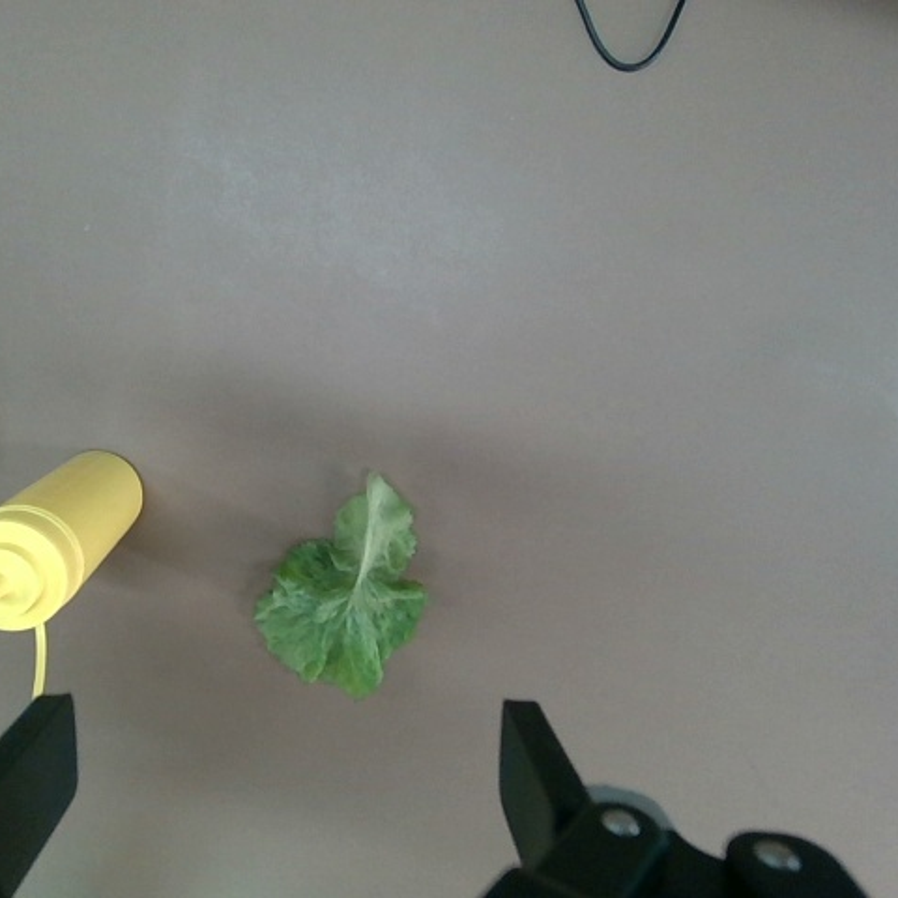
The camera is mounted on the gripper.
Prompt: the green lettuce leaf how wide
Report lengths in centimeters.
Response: 10.7

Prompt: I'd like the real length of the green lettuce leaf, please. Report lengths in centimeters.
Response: 15.6

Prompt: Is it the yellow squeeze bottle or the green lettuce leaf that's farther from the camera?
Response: green lettuce leaf

